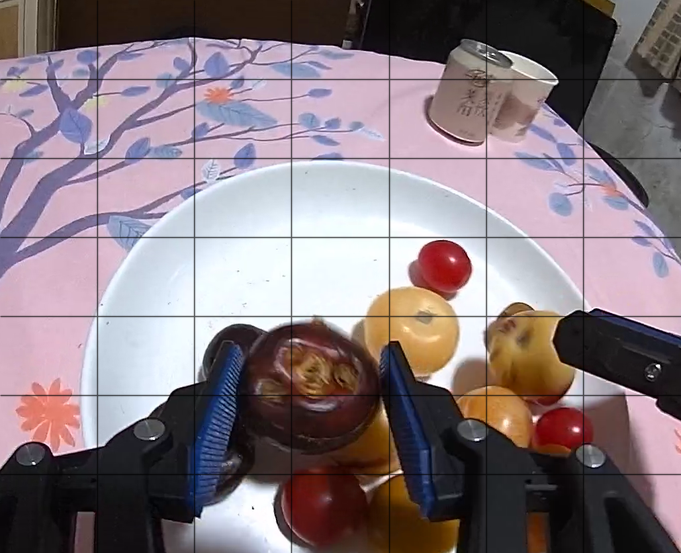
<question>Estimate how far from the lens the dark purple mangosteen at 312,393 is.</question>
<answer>10.4 cm.</answer>
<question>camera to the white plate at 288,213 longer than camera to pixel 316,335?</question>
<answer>Yes.</answer>
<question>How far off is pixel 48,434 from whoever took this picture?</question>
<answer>13.0 cm.</answer>
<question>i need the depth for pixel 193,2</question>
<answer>86.0 cm.</answer>
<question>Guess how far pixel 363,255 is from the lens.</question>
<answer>23.0 cm.</answer>
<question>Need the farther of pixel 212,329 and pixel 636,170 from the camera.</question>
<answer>Pixel 636,170.</answer>
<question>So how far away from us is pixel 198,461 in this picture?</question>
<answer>7.2 cm.</answer>
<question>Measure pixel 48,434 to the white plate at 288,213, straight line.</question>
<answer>16.5 cm.</answer>
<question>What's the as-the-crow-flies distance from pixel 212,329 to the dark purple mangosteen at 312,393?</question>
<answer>8.8 cm.</answer>
